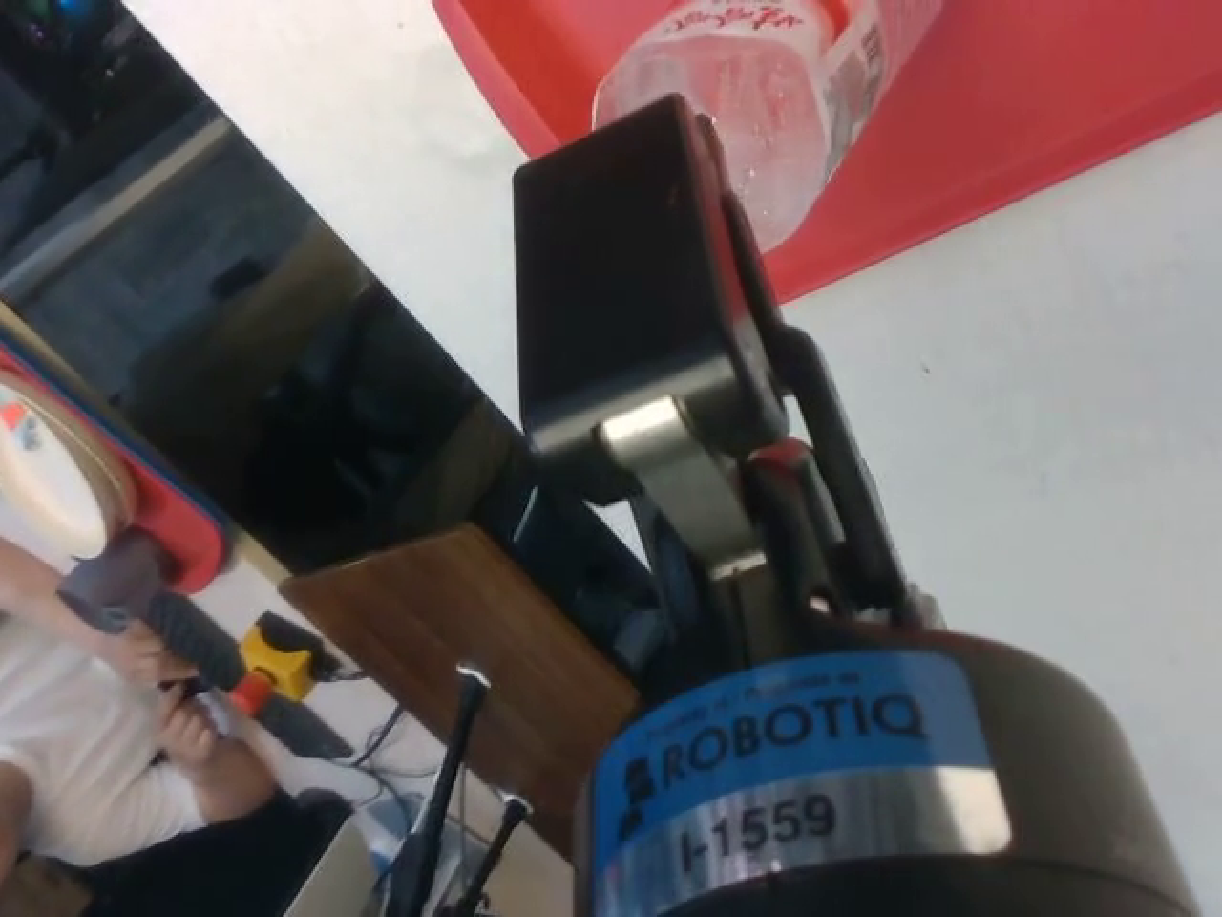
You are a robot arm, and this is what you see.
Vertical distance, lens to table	43.0 cm
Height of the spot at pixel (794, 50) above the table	15.8 cm
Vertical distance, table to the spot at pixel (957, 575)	0.0 cm
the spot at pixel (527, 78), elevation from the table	2.4 cm
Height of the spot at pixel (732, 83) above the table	16.7 cm
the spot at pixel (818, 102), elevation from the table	15.8 cm
